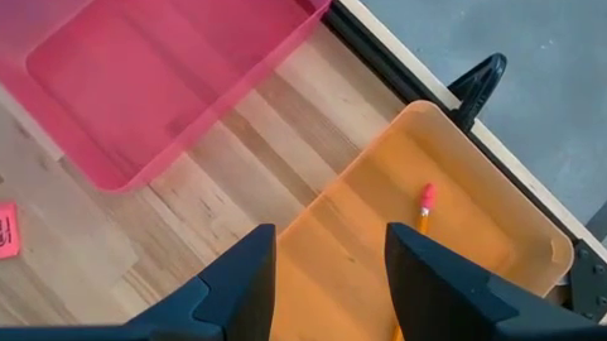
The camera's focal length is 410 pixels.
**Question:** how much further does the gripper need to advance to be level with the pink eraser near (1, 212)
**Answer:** 225 mm.

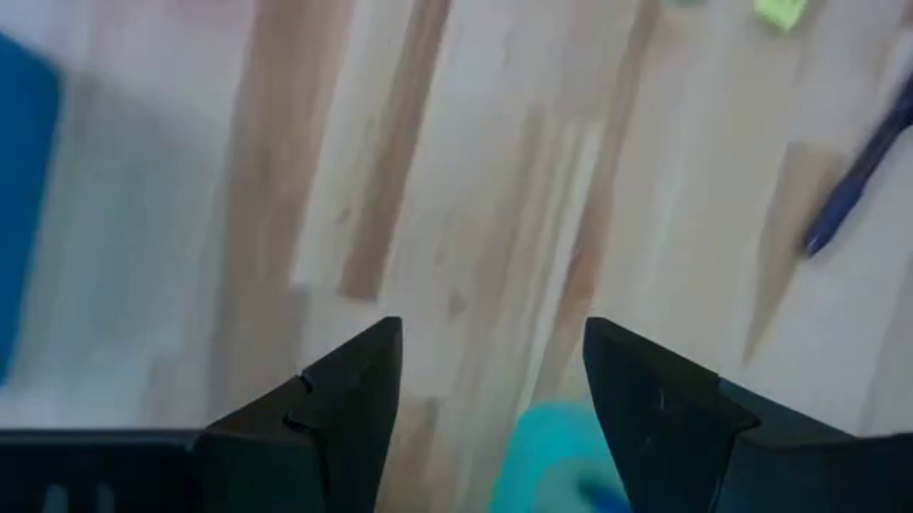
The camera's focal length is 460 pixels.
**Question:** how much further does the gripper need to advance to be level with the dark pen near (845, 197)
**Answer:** 134 mm.

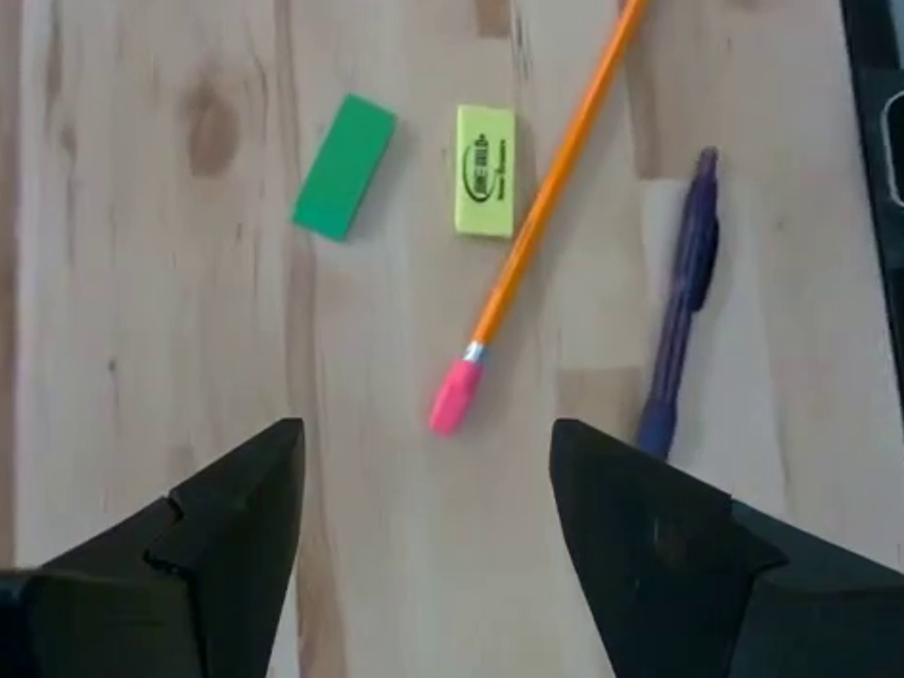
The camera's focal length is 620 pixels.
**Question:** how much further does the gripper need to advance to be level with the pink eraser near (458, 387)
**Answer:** 94 mm.

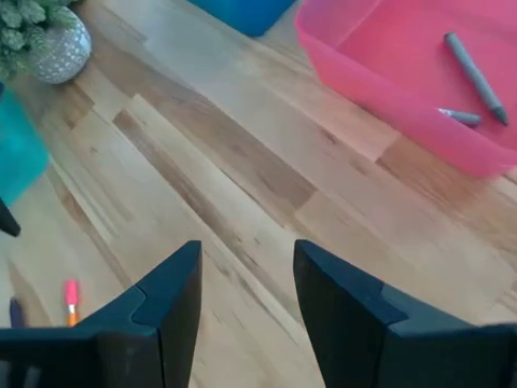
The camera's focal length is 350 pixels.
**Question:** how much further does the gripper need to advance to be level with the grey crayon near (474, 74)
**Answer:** 183 mm.

